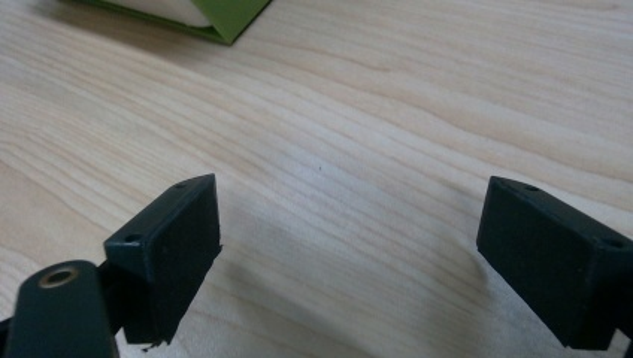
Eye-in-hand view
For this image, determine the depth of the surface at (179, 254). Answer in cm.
Its depth is about 7.1 cm.
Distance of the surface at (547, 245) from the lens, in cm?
Depth: 6.8 cm.
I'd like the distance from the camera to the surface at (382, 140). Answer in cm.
The camera is 12.9 cm from the surface at (382, 140).
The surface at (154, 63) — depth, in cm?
It's about 16.0 cm away.
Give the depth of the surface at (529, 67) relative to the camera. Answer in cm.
Somewhere near 14.6 cm.
